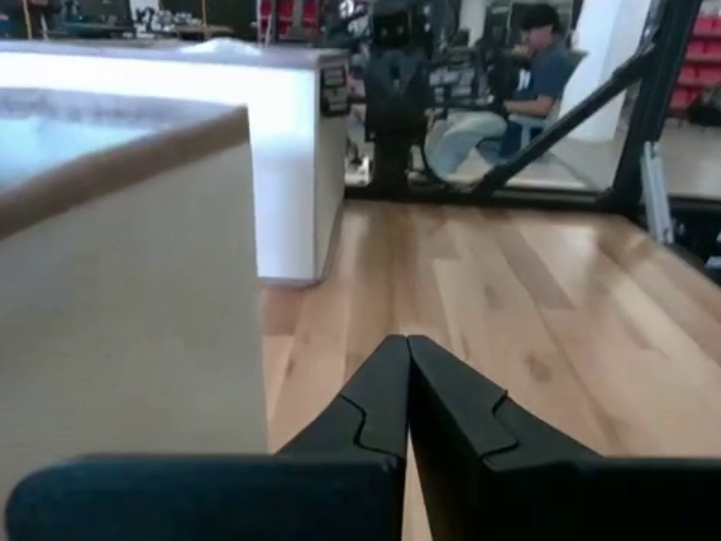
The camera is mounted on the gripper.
<question>I'd like to know the distance between the surface at (33, 113) and the surface at (559, 409). A rough figure will do.</question>
<answer>about 0.35 m</answer>
<question>camera to the surface at (356, 269) distance pls
A rough figure will do.</question>
<answer>about 0.54 m</answer>
<question>what depth is the surface at (562, 420) at
A rough figure will do.</question>
<answer>about 0.34 m</answer>
<question>depth of the surface at (559, 409)
A rough figure will do.</question>
<answer>about 0.35 m</answer>
<question>If I'm looking through this camera, how far away is the surface at (526, 235)? A rough figure will do.</question>
<answer>about 0.66 m</answer>
